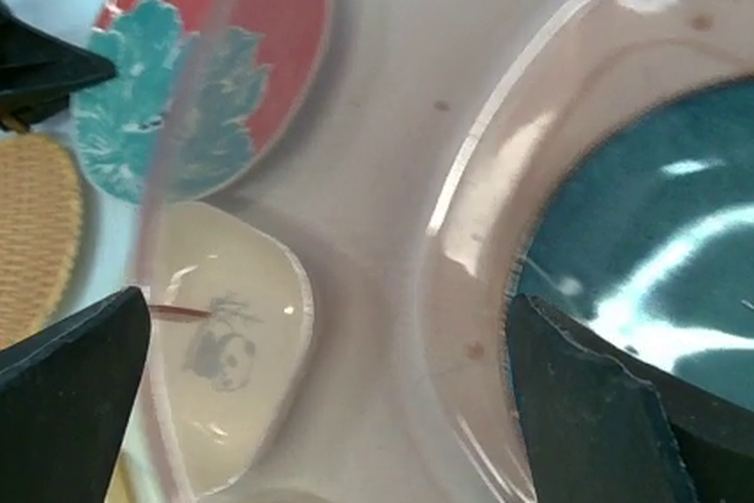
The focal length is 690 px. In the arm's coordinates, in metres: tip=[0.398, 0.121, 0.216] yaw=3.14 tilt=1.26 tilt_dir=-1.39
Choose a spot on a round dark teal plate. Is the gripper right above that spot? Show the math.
Round dark teal plate: pixel (733, 239)
Where the gripper would land: (559, 390)
Gap right in the image ≈ 0.079 m
Gap up in the image ≈ 0.054 m
Image right, in the arm's axes = (cos(yaw), sin(yaw)) = (cos(3.14), sin(3.14)) = (-1.000, 0.002)
Image up, in the arm's axes = (-sin(yaw), cos(yaw)) = (-0.002, -1.000)
Move = gap right × image right + gap up × image up = 0.079 × (-1.000, 0.002) + 0.054 × (-0.002, -1.000) = (-0.079, -0.054) m
Target = tip + move = (0.398, 0.121) + (-0.079, -0.054) = (0.319, 0.067) m
Length of the move = √((-0.079)² + (-0.054)²) = 0.096 m
Lined up (within 0.02 m)? 0.096 ≥ 0.02, so no
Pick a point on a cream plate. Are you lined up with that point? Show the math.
Cream plate: pixel (235, 364)
Where the gripper would land: (559, 390)
Gap right in the image ≈ -0.183 m
Gap up in the image ≈ 0.023 m
Image right, in the arm's axes = (cos(yaw), sin(yaw)) = (cos(3.14), sin(3.14)) = (-1.000, 0.002)
Image up, in the arm's axes = (-sin(yaw), cos(yaw)) = (-0.002, -1.000)
Move = gap right × image right + gap up × image up = -0.183 × (-1.000, 0.002) + 0.023 × (-0.002, -1.000) = (0.183, -0.023) m
Target = tip + move = (0.398, 0.121) + (0.183, -0.023) = (0.581, 0.098) m
Length of the move = √(0.183² + (-0.023)²) = 0.184 m
Lined up (within 0.02 m)? 0.184 ≥ 0.02, so no
